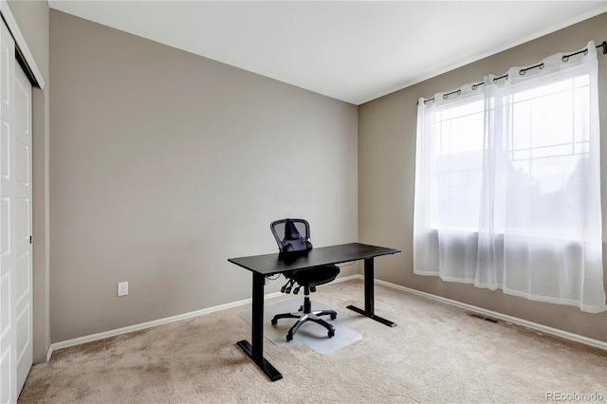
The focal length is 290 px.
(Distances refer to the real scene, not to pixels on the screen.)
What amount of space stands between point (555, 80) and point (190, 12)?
3.09m

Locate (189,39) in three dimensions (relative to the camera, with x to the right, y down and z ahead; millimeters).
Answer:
(-1059, -1507, 2729)

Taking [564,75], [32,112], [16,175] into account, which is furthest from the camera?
[564,75]

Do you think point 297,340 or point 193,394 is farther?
point 297,340

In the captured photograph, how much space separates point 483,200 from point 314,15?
2.35 metres

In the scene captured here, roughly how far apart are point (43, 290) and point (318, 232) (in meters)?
2.86

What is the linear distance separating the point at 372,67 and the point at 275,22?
1327 millimetres

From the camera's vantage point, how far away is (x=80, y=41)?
7.90 feet

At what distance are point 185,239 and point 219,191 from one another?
61cm

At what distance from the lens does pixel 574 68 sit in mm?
2412

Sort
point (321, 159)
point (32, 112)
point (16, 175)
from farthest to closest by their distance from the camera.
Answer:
point (321, 159) > point (32, 112) > point (16, 175)

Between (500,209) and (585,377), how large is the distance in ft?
4.65

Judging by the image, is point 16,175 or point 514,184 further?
point 514,184

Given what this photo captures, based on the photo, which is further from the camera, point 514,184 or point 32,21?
point 514,184

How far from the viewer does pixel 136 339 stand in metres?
2.46

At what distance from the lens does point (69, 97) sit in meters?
2.37

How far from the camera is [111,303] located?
8.34 ft

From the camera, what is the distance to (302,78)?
11.8 feet

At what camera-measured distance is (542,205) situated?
255 cm

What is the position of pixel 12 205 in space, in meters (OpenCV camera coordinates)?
(-1.41, 0.02, 1.43)

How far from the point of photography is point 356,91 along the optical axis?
402 cm

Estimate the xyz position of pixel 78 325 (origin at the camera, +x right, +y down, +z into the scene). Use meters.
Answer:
(-1.83, 1.01, 2.39)

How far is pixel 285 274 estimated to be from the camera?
2369 mm
